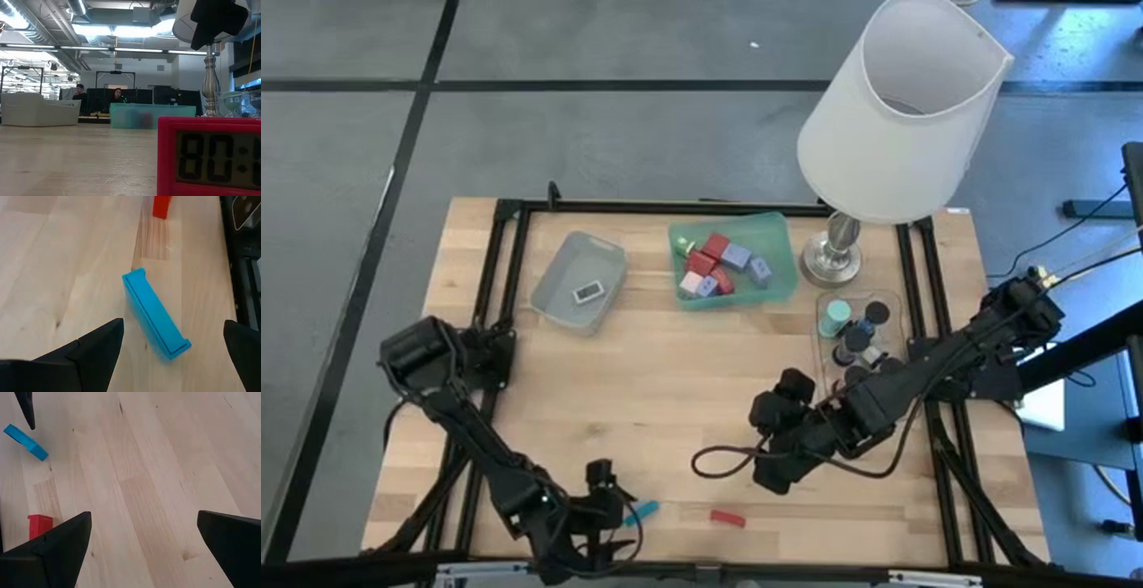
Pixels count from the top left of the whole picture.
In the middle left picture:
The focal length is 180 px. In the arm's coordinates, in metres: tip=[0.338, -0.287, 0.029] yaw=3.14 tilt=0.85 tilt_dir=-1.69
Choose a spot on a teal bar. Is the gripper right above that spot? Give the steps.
Teal bar: at (155, 314)
Going straight down, the gripper lands at: (172, 326)
Offset right in the image: about -0.012 m
Offset up in the image: about 0.006 m
Image right, in the arm's axes = (cos(yaw), sin(yaw)) = (cos(3.14), sin(3.14)) = (-1.000, 0.002)
Image up, in the arm's axes = (-sin(yaw), cos(yaw)) = (-0.002, -1.000)
Move = offset right * image right + offset up * image up = -0.012 * (-1.000, 0.002) + 0.006 * (-0.002, -1.000) = (0.012, -0.006) m
New position = tip + move = (0.338, -0.287) + (0.012, -0.006) = (0.350, -0.293) m
Distance to move = sqrt(0.012^2 + (-0.006)^2) = 0.013 m
Lined up (within 0.02 m)? 0.013 < 0.02, so yes
